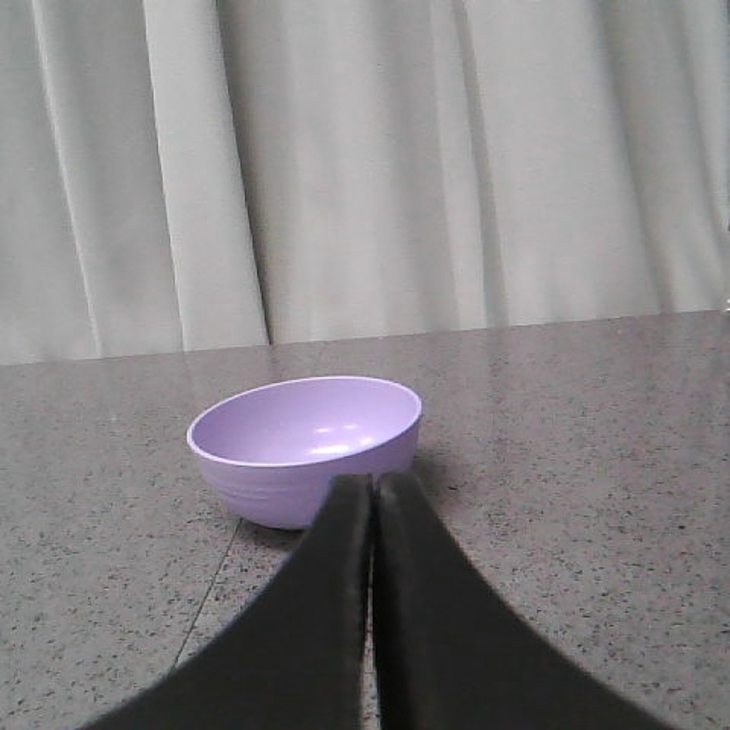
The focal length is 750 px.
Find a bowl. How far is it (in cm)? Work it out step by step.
Pixel: (271, 447)
Opposite edges: (215, 489), (410, 391)
Apparent size = sqrt((410 - 215)^2 + (489 - 391)^2) = 218 px
True size: about 12.9 cm
Depth = focal length * true size / apparent size = 750 * 12.9 / 218 = 44.4 cm
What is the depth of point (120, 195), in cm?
79.1
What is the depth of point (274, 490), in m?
0.38
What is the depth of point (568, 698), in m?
0.06
